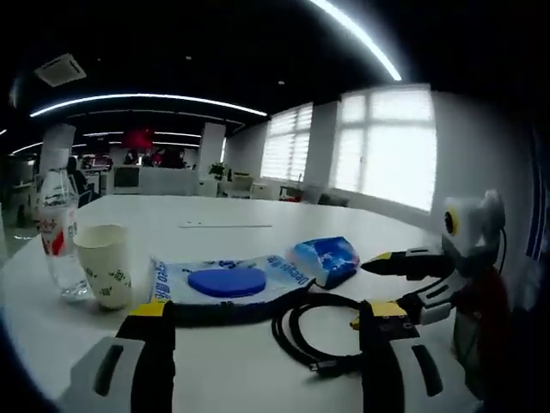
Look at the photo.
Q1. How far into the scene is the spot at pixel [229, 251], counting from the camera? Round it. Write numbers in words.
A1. Thirty-six centimetres

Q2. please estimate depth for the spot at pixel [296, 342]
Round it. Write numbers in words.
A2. Fifteen centimetres

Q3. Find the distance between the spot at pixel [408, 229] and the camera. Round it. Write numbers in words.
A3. Ninety-two centimetres

